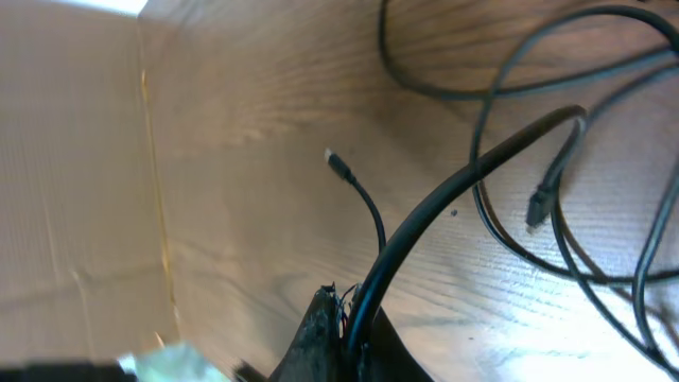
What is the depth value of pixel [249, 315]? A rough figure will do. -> 0.56 m
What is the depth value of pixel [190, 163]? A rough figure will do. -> 0.67 m
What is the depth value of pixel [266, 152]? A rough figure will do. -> 0.47 m
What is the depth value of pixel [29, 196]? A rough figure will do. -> 0.69 m
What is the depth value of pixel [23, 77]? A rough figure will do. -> 0.68 m
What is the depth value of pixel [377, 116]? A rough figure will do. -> 0.32 m
